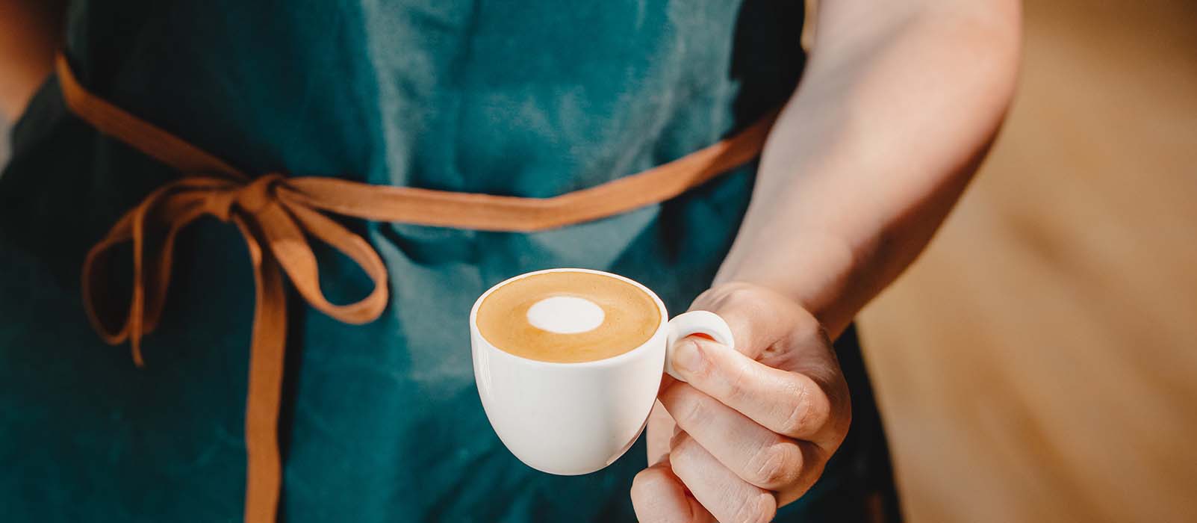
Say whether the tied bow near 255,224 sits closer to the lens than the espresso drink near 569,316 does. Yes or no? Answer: no
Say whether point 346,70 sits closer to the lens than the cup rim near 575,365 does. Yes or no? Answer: no
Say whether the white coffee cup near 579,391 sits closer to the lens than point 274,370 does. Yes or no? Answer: yes
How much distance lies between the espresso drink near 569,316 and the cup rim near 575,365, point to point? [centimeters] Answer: About 3.7 centimeters apart.
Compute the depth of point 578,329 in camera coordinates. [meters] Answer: Approximately 0.348 meters.
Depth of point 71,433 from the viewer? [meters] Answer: Roughly 0.557 meters.
